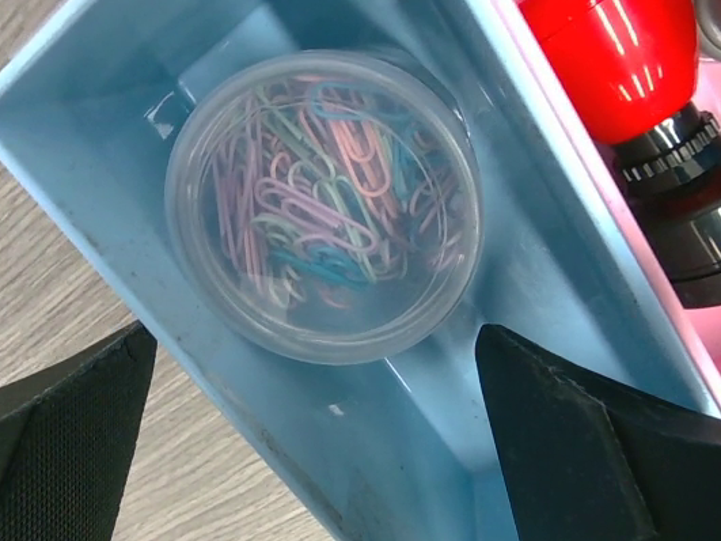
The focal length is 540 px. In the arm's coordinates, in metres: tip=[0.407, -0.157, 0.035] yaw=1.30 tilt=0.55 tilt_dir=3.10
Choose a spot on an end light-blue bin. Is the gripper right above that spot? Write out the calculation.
End light-blue bin: pixel (382, 443)
Spot straight below the gripper: (330, 305)
Gap right in the picture ≈ 0.018 m
Gap up in the picture ≈ -0.029 m
Picture right, in the arm's axes = (cos(yaw), sin(yaw)) = (cos(1.30), sin(1.30)) = (0.267, 0.964)
Picture up, in the arm's axes = (-sin(yaw), cos(yaw)) = (-0.964, 0.267)
Move = gap right · picture right + gap up · picture up = 0.018 · (0.267, 0.964) + (-0.029) · (-0.964, 0.267) = (0.033, 0.010) m
Target = tip + move = (0.407, -0.157) + (0.033, 0.010) = (0.440, -0.147) m
Distance to move = √(0.033² + 0.010²) = 0.034 m
Lined up (within 0.02 m)? 0.034 ≥ 0.02, so no
